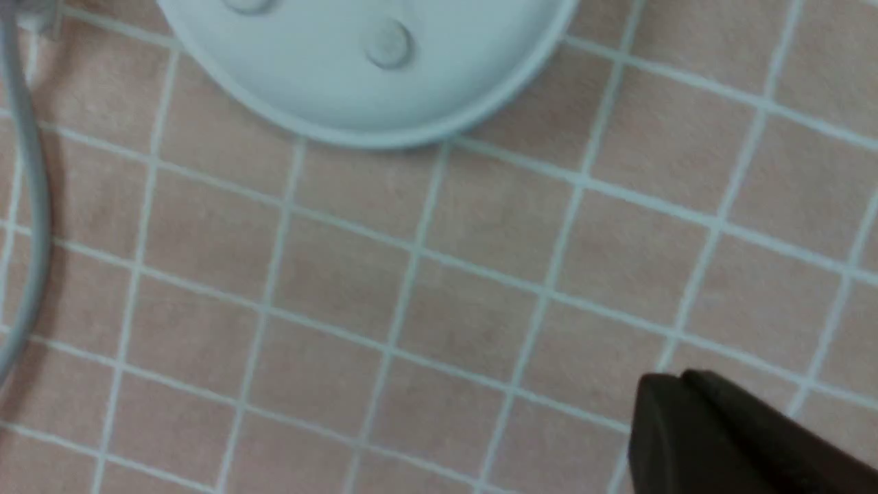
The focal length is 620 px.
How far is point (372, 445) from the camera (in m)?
0.241
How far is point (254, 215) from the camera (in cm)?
22.3
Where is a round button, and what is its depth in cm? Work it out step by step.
Pixel: (388, 38)
Opposite edges: (372, 28), (406, 63)
Size in the image = √((406 - 372)² + (63 - 28)²) = 49 px
Physical size ≈ 1.3 cm
Distance from the camera = focal length × physical size / size in the image = 620 × 1.3 / 49 = 16.4 cm
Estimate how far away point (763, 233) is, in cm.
21.7
